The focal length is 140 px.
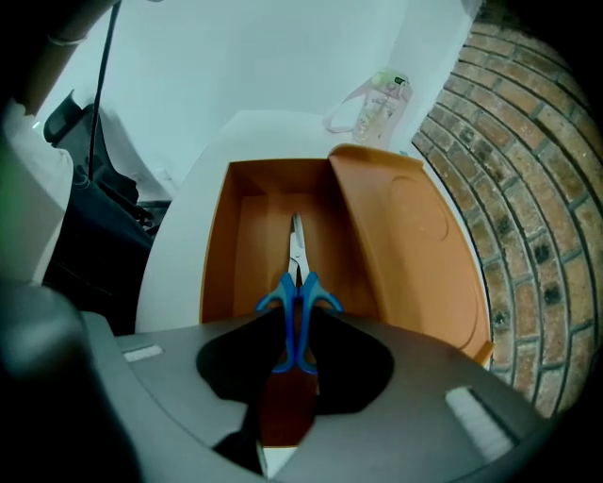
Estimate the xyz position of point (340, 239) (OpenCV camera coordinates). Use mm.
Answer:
(45, -1, 163)

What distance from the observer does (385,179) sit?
0.434 ft

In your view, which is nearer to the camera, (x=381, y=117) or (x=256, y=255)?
(x=256, y=255)

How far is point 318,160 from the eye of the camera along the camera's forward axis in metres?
0.14

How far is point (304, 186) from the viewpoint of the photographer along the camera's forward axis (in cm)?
17.3

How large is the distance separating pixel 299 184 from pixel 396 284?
0.15m

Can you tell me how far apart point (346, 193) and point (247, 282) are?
0.413 feet

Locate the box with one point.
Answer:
(220,258)

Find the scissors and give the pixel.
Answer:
(299, 274)

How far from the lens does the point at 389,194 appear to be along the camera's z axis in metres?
0.12

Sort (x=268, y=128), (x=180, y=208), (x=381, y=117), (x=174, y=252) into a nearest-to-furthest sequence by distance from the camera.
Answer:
1. (x=174, y=252)
2. (x=180, y=208)
3. (x=381, y=117)
4. (x=268, y=128)

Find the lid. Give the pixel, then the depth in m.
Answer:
(408, 235), 0.106 m

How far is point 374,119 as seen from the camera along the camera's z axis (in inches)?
9.06

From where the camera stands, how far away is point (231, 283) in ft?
0.41

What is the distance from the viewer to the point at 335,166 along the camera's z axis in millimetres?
131

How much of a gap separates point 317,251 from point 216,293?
0.346ft

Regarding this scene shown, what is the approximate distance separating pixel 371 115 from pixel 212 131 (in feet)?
1.87

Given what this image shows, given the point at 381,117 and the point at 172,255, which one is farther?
the point at 381,117

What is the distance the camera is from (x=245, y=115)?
30.2 centimetres

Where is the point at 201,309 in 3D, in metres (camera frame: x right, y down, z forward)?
(-0.064, 0.044, 0.073)
